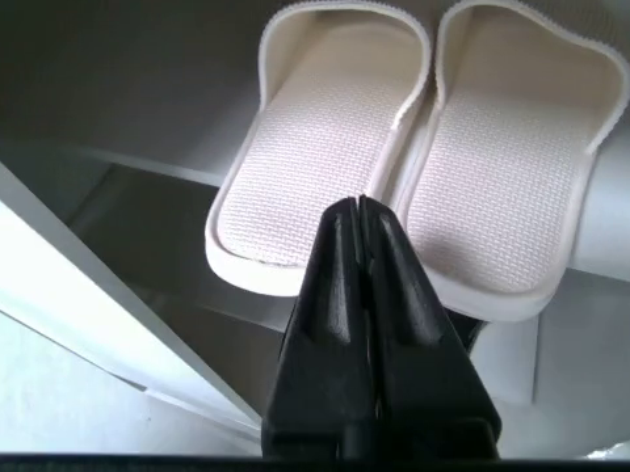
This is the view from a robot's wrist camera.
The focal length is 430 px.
depth to the point at 63,408 ... 834 millimeters
closest to lens, the point at 88,446 or the point at 80,256 ... the point at 80,256
line length the point at 7,180 to the point at 88,446 ... 738 millimeters
distance from the point at 54,361 to the point at 13,186 ... 821 millimeters
the point at 80,256 to the point at 89,437 straight line ... 685 millimeters
